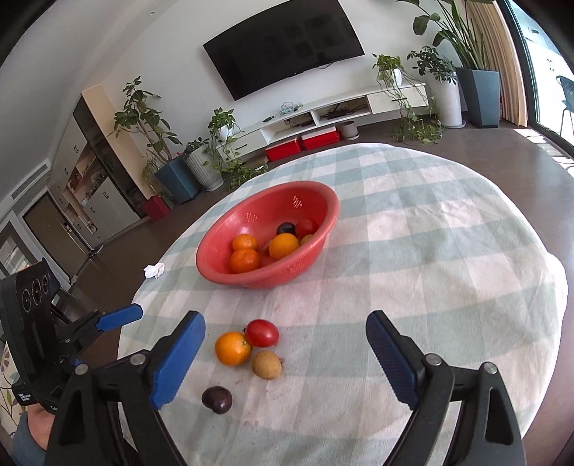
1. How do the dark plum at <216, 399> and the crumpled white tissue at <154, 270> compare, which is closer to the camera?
the dark plum
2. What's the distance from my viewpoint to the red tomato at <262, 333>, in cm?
roughly 19.6 centimeters
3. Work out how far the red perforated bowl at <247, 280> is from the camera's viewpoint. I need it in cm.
roughly 20.8 centimeters
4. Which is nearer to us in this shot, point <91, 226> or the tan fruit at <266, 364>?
the tan fruit at <266, 364>
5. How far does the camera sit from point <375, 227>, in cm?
roughly 27.7 centimeters
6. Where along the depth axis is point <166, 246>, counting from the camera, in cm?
roughly 191.4 centimeters
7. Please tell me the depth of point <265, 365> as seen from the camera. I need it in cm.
roughly 17.0 centimeters
